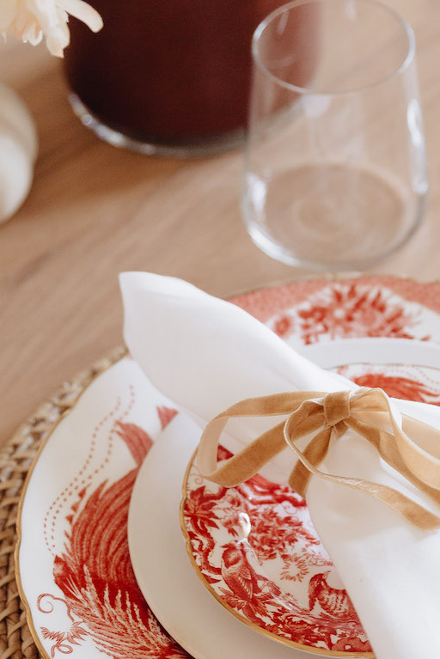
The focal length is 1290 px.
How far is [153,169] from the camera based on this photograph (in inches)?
37.0

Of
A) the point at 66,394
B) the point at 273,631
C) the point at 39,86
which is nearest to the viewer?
the point at 273,631

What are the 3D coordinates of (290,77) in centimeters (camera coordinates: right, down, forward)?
(5, -17, 90)

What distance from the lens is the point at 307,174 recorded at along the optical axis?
90cm

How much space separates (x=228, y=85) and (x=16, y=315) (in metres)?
0.22

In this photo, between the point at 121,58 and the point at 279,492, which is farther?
the point at 121,58

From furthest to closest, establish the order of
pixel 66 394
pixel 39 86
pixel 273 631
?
pixel 39 86 > pixel 66 394 > pixel 273 631

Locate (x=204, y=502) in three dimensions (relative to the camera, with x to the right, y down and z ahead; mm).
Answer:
(-8, 87, 649)

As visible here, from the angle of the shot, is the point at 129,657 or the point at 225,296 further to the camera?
the point at 225,296

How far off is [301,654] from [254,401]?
0.40ft

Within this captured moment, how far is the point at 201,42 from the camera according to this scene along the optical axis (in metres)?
0.87

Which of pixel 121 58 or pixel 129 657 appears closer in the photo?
pixel 129 657

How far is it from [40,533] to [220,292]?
24 cm

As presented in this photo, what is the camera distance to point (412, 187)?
0.86 m

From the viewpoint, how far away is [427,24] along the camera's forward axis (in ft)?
3.37

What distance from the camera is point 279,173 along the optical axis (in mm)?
900

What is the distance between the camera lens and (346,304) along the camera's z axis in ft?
2.51

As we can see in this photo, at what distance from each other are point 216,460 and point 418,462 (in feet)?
0.35

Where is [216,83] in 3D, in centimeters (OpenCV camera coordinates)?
(0, -17, 89)

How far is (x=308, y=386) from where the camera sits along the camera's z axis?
63 centimetres

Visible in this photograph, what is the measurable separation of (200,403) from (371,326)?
0.47ft

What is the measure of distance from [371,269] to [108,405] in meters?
0.22

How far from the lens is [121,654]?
616 mm
